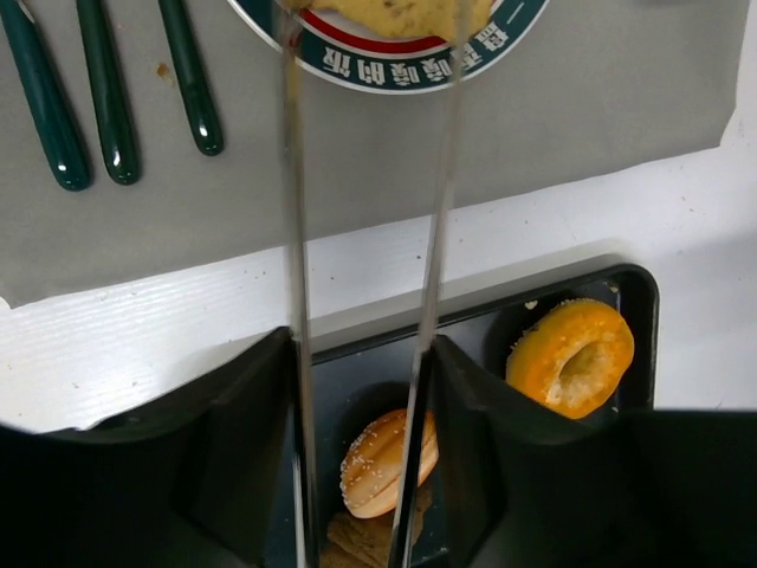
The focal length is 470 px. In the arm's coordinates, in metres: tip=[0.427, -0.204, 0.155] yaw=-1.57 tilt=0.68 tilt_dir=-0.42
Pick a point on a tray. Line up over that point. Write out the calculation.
Tray: pixel (361, 378)
Spot straight below the gripper: (299, 259)
Error right in the picture ≈ 0.040 m
Error up in the picture ≈ -0.086 m
Picture right, in the arm's axes = (cos(yaw), sin(yaw)) = (cos(-1.57), sin(-1.57)) = (0.001, -1.000)
Picture up, in the arm's axes = (-sin(yaw), cos(yaw)) = (1.000, 0.001)
Move = error right * picture right + error up * picture up = 0.040 * (0.001, -1.000) + (-0.086) * (1.000, 0.001) = (-0.086, -0.040) m
Target = tip + move = (0.427, -0.204) + (-0.086, -0.040) = (0.341, -0.244) m
Length of the move = sqrt((-0.086)^2 + (-0.040)^2) = 0.095 m
Lined up before moving (within 0.02 m)? 0.095 >= 0.02, so no
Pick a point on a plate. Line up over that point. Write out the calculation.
Plate: pixel (343, 52)
Spot straight below the gripper: (299, 259)
Error right in the picture ≈ 0.023 m
Error up in the picture ≈ 0.107 m
Picture right, in the arm's axes = (cos(yaw), sin(yaw)) = (cos(-1.57), sin(-1.57)) = (0.001, -1.000)
Picture up, in the arm's axes = (-sin(yaw), cos(yaw)) = (1.000, 0.001)
Move = error right * picture right + error up * picture up = 0.023 * (0.001, -1.000) + 0.107 * (1.000, 0.001) = (0.107, -0.023) m
Target = tip + move = (0.427, -0.204) + (0.107, -0.023) = (0.534, -0.227) m
Length of the move = sqrt(0.107^2 + (-0.023)^2) = 0.109 m
Lined up before moving (within 0.02 m)? 0.109 >= 0.02, so no
